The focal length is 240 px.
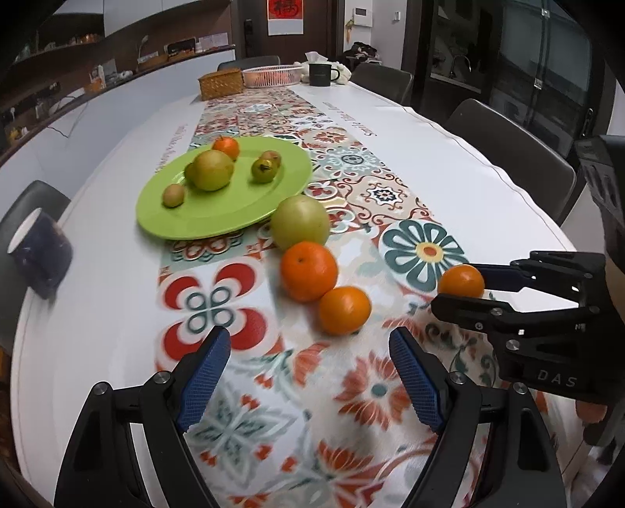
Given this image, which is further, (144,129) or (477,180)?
(144,129)

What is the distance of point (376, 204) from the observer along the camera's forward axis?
250mm

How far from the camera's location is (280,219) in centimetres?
17.9

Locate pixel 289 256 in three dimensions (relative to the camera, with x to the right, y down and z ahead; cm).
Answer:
(-1.4, -0.6, 16.2)

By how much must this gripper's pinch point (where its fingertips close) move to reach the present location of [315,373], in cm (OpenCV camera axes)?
(0.4, 3.5, 1.4)

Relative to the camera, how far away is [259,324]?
165 mm

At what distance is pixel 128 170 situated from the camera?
344 millimetres

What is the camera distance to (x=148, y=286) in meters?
0.183

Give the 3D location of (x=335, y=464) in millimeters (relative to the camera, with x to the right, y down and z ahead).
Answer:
(15, 118, 106)

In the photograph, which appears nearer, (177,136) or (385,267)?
(385,267)

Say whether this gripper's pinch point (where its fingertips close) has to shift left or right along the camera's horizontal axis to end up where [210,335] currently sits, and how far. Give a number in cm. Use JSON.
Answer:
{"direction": "left", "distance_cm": 4.7}

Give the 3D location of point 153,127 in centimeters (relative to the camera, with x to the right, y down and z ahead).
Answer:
(-47.0, -41.4, 52.0)

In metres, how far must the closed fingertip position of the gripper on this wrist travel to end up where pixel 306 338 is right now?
0.033

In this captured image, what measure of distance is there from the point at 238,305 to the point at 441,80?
237.6cm

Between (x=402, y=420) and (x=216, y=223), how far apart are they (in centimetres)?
21.8

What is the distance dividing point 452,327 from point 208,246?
0.733 feet

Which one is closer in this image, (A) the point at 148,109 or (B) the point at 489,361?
(B) the point at 489,361

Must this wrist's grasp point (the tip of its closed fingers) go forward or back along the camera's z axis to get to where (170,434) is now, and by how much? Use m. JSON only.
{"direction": "back", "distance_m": 0.082}

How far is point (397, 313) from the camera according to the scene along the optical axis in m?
0.170

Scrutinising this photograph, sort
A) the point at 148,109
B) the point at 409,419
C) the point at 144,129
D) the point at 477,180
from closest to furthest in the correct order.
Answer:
the point at 409,419
the point at 477,180
the point at 144,129
the point at 148,109

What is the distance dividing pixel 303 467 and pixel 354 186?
27.6cm

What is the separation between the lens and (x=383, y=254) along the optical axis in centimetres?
20.6

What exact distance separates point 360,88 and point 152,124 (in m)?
0.759

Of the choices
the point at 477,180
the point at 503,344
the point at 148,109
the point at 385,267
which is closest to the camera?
the point at 503,344

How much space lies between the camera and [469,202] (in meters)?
0.266

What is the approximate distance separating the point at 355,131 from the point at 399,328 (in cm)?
40.1

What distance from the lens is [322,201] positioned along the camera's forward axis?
0.824ft
